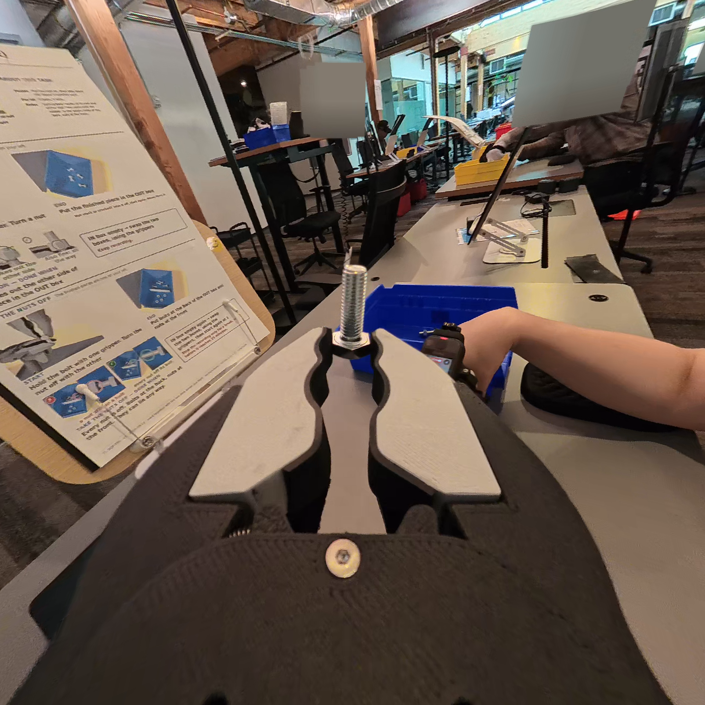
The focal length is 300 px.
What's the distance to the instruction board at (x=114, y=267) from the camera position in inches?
~14.4 in

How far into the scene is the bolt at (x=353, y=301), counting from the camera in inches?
~4.6 in

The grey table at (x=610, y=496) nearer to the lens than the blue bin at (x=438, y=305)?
yep

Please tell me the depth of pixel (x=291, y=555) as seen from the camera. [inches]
~2.0 in

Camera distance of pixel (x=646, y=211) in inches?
~109.8 in

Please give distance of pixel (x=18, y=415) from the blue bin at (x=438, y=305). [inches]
~25.5 in

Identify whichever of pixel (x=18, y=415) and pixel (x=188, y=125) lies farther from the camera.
pixel (x=188, y=125)

